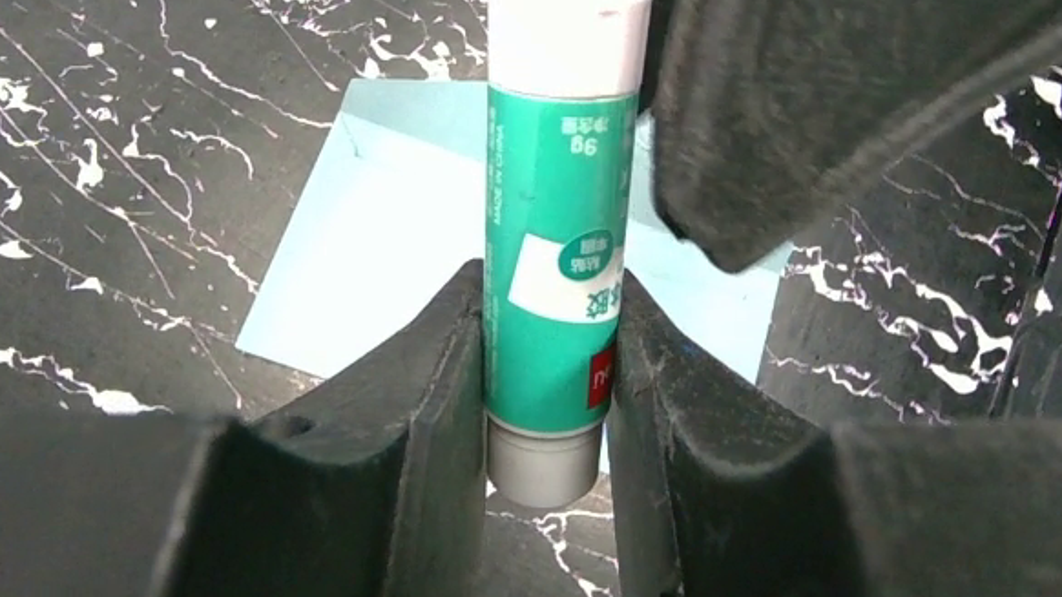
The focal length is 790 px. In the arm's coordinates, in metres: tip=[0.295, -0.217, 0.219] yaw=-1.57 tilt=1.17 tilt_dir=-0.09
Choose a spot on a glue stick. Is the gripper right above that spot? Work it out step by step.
Glue stick: at (566, 20)
Going straight down, the gripper lands at: (547, 276)
Gap right in the image ≈ -0.011 m, after correcting for the viewing angle (in raw pixels, the point is right of the landing spot)
Gap up in the image ≈ 0.018 m
Image right, in the arm's axes = (cos(yaw), sin(yaw)) = (cos(-1.57), sin(-1.57)) = (0.001, -1.000)
Image up, in the arm's axes = (-sin(yaw), cos(yaw)) = (1.000, 0.001)
Move = gap right × image right + gap up × image up = -0.011 × (0.001, -1.000) + 0.018 × (1.000, 0.001) = (0.018, 0.011) m
New position = tip + move = (0.295, -0.217) + (0.018, 0.011) = (0.313, -0.206) m
Length of the move = √(0.018² + 0.011²) = 0.021 m
Lined up (within 0.02 m)? 0.021 ≥ 0.02, so no
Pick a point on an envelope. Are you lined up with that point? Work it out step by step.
Envelope: at (384, 230)
Going straight down, the gripper lands at: (547, 276)
Gap right in the image ≈ -0.033 m
Gap up in the image ≈ 0.052 m
Image right, in the arm's axes = (cos(yaw), sin(yaw)) = (cos(-1.57), sin(-1.57)) = (0.001, -1.000)
Image up, in the arm's axes = (-sin(yaw), cos(yaw)) = (1.000, 0.001)
Move = gap right × image right + gap up × image up = -0.033 × (0.001, -1.000) + 0.052 × (1.000, 0.001) = (0.052, 0.033) m
New position = tip + move = (0.295, -0.217) + (0.052, 0.033) = (0.347, -0.184) m
Length of the move = √(0.052² + 0.033²) = 0.062 m
Lined up (within 0.02 m)? 0.062 ≥ 0.02, so no
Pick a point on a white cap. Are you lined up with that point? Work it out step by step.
White cap: at (539, 466)
Going straight down, the gripper lands at: (547, 276)
Gap right in the image ≈ -0.006 m
Gap up in the image ≈ -0.032 m
Image right, in the arm's axes = (cos(yaw), sin(yaw)) = (cos(-1.57), sin(-1.57)) = (0.001, -1.000)
Image up, in the arm's axes = (-sin(yaw), cos(yaw)) = (1.000, 0.001)
Move = gap right × image right + gap up × image up = -0.006 × (0.001, -1.000) + (-0.032) × (1.000, 0.001) = (-0.032, 0.006) m
New position = tip + move = (0.295, -0.217) + (-0.032, 0.006) = (0.263, -0.211) m
Length of the move = √((-0.032)² + 0.006²) = 0.033 m
Lined up (within 0.02 m)? 0.033 ≥ 0.02, so no
